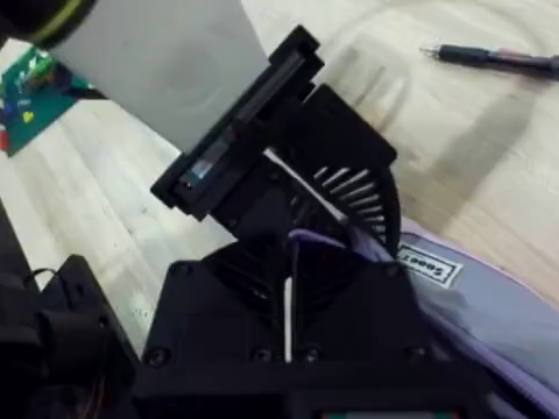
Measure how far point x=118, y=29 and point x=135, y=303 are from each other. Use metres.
0.338 m.
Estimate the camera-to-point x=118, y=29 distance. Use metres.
0.116 m.
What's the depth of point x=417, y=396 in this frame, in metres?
0.097 m.
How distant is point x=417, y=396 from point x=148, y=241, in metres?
0.364 m.
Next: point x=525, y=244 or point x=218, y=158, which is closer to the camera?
Point x=218, y=158.
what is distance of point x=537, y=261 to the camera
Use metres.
0.261 m.
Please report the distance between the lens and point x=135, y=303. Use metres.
0.409 m.
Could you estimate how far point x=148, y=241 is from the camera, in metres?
0.423 m.
